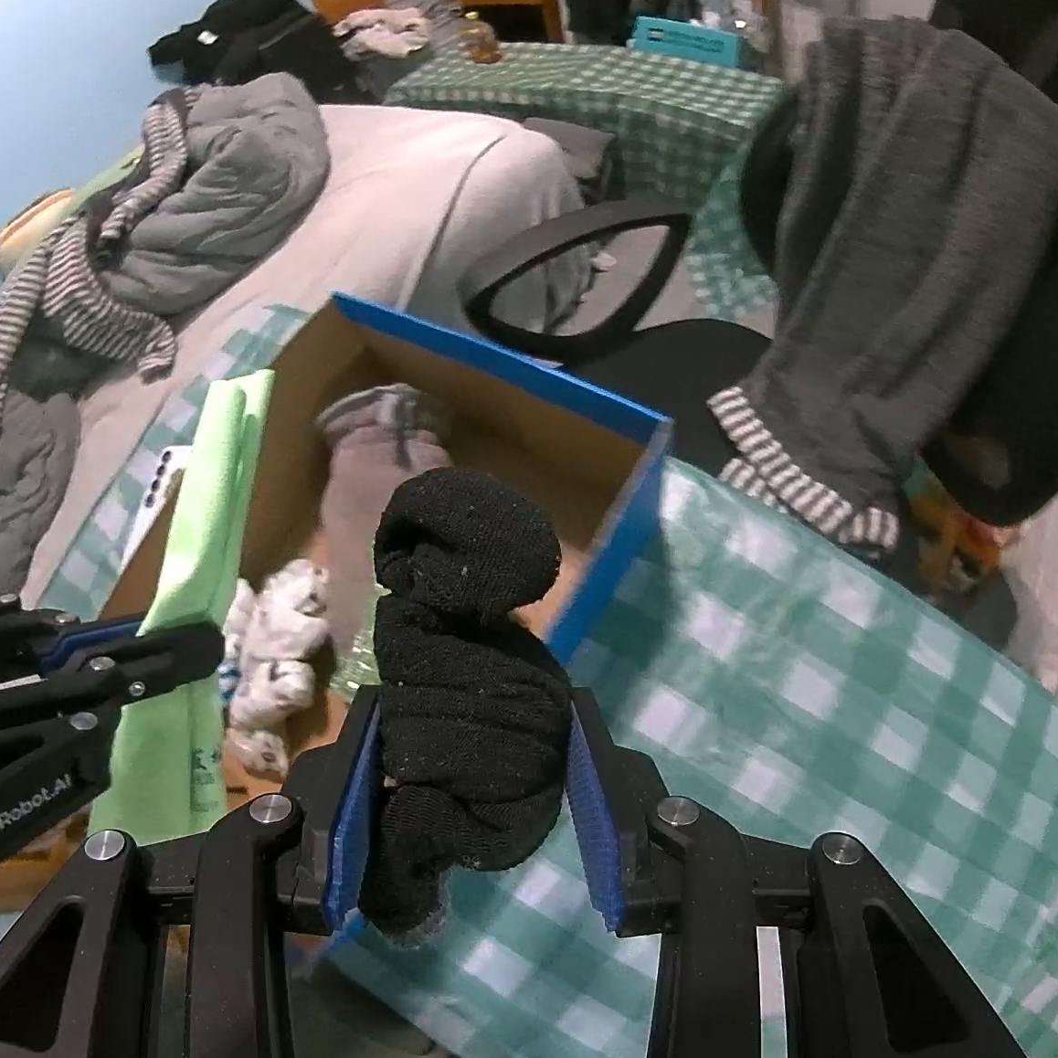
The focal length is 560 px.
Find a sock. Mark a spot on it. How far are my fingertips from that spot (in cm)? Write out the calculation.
Where the fingertips would meet: pixel (478, 718), depth: about 12.9 cm
Sock: pixel (473, 699), depth: about 9.5 cm
Forward = object depth - fingertip depth = 9.5 - 12.9 = -3.4 cm
Right of the fingertips: about -0.1 cm
Down from the fingertips: about -1.3 cm
Total distance = sqrt(forward^2 + right^2 + down^2) = sqrt((-3.4)^2 + (-0.1)^2 + (-1.3)^2) = 3.6 cm
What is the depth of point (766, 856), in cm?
6.8
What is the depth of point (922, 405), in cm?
39.0
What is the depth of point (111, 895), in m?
0.052
